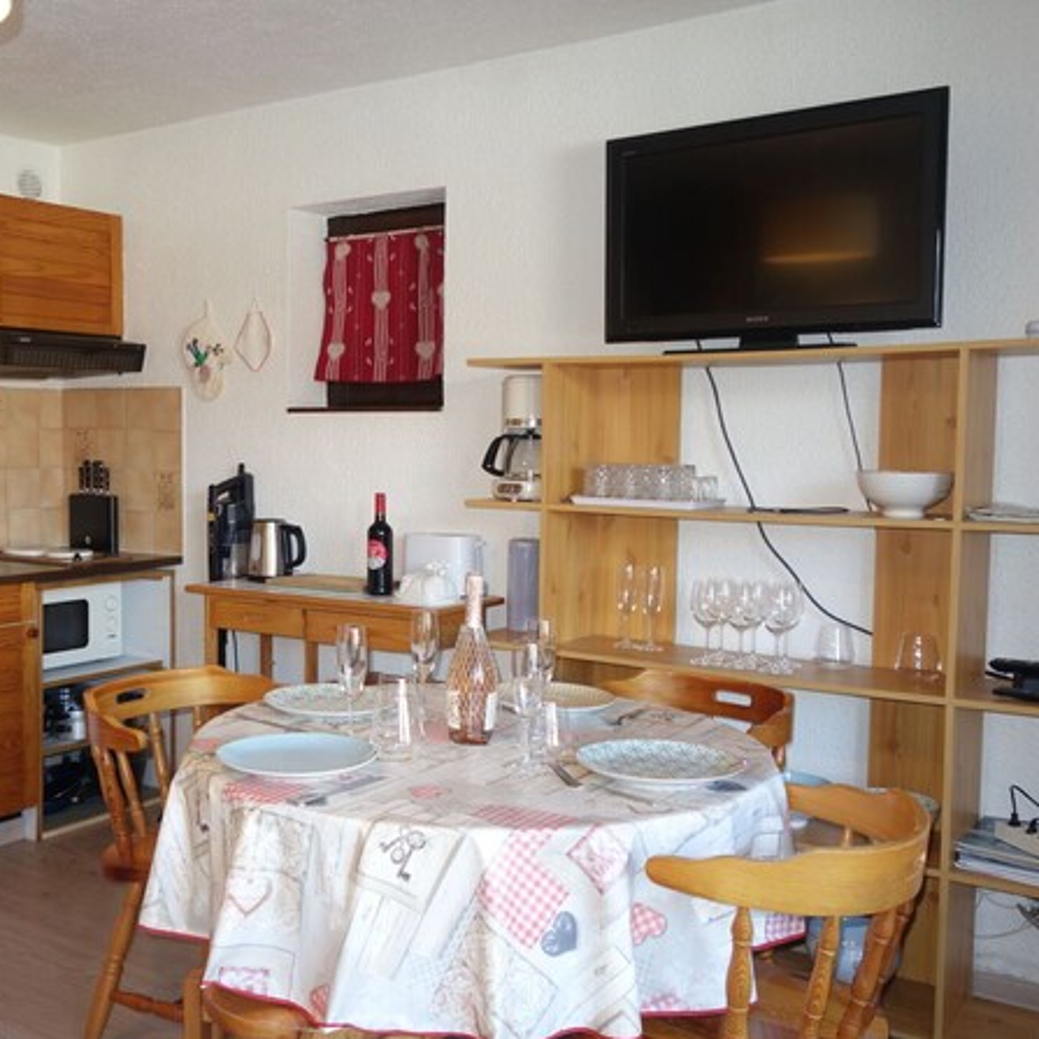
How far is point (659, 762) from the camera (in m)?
1.985
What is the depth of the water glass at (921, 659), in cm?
288.7
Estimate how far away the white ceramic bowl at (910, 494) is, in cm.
268.9
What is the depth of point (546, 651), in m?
2.179
